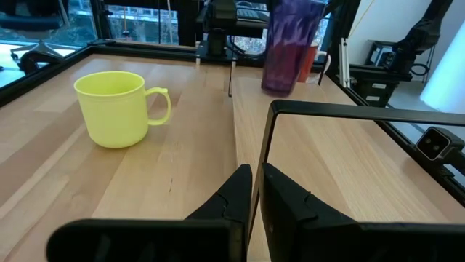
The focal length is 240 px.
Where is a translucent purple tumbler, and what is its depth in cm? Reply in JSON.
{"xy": [296, 14], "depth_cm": 39.3}
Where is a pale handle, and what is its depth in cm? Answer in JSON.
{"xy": [154, 122], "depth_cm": 39.1}
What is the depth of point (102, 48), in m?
0.69
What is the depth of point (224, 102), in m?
0.51
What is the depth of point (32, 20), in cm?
232.3
